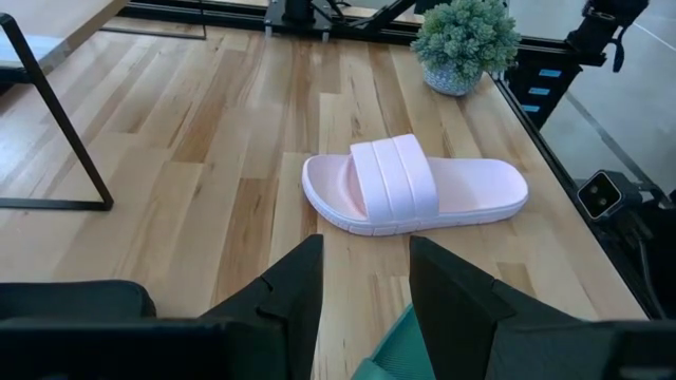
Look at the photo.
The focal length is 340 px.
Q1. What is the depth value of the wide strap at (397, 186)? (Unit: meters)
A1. About 0.332 meters.

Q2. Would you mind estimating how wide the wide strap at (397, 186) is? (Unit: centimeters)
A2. About 7.0 centimeters.

